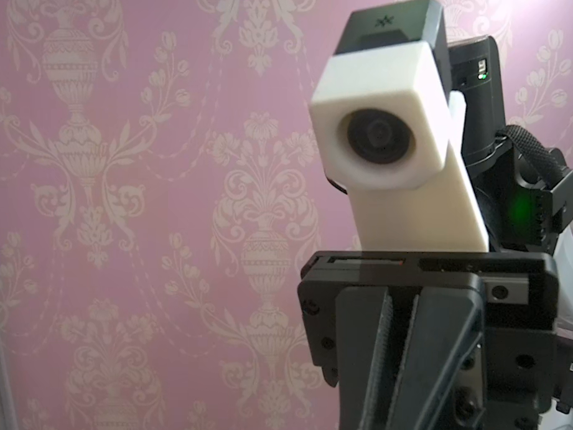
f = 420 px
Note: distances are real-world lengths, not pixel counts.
The estimated distance from the point at (185,28) to the point at (225,149) is 0.166 m.
Looking through the camera, the point at (185,28) is about 0.668 m away.
The vector from the point at (97,294) to the point at (84,287) has a length of 0.024 m.
distance from the point at (223,318) to the point at (130,27) is roughly 0.431 m
From where the picture was taken, the point at (97,294) is about 0.754 m away.
The image puts the point at (236,158) at a depth of 0.678 m.
The z-distance from the camera to the point at (225,149) is 0.680 m.
